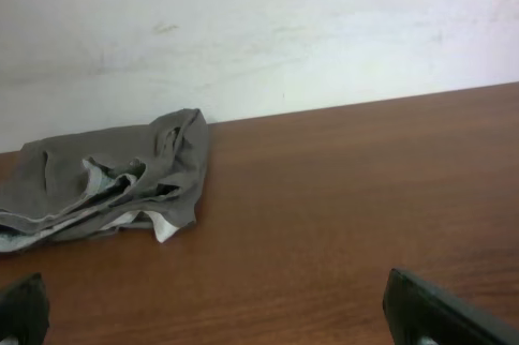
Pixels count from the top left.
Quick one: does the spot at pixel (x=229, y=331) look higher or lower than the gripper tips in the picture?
lower

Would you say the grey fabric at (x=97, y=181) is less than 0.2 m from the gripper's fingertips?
no

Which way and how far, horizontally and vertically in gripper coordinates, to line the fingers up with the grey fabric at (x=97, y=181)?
0.138 m to the left, then 0.118 m down

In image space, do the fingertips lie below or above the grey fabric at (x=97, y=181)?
below

